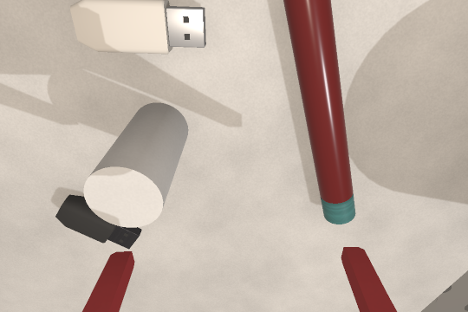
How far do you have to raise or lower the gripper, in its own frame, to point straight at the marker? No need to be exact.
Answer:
up: 3 centimeters
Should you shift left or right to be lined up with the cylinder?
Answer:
left
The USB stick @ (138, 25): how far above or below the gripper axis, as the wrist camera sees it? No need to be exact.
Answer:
up: 5 centimeters
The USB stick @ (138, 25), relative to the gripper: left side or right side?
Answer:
left
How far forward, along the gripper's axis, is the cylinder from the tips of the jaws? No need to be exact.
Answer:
approximately 1 centimeter
